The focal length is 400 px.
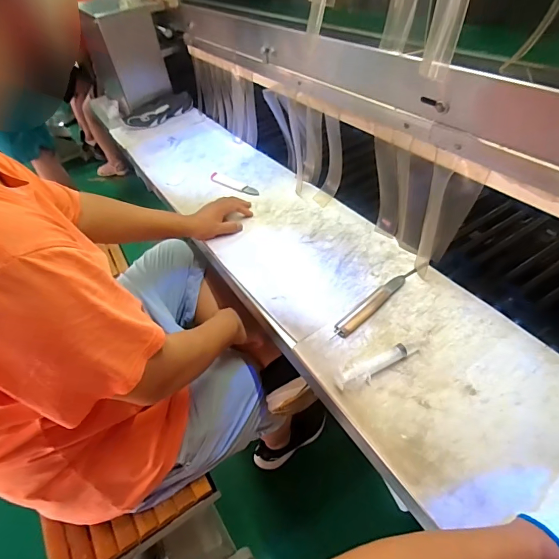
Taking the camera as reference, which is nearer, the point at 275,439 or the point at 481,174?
the point at 481,174

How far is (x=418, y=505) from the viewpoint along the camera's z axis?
1.525 ft

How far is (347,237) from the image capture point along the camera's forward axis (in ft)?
2.72

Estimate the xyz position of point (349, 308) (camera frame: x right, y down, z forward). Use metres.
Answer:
(0.118, 0.048, 0.683)

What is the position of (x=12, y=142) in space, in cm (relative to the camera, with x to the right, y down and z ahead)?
(-130.9, -67.5, 198.3)

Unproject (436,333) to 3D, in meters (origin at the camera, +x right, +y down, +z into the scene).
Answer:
(0.243, 0.083, 0.625)

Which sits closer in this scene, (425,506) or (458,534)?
(458,534)

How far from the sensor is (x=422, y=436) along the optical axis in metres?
0.52

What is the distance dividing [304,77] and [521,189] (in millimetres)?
502

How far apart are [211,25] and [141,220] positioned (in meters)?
0.66

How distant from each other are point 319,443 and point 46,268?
40.59 inches

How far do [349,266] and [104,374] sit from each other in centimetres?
46.8

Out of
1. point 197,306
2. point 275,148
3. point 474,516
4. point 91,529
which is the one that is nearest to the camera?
point 474,516

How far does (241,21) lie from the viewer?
37.99 inches

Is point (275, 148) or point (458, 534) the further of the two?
point (275, 148)

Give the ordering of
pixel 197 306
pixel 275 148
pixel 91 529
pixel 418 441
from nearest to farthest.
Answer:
pixel 418 441 → pixel 91 529 → pixel 197 306 → pixel 275 148

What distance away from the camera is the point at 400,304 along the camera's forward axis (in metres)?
0.68

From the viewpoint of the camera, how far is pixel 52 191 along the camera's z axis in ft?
2.38

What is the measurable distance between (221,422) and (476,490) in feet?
1.47

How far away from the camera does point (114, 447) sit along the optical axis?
63.2 cm

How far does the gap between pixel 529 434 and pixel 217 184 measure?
85.3cm

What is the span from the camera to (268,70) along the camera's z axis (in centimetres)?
95.2

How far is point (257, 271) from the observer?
2.585ft
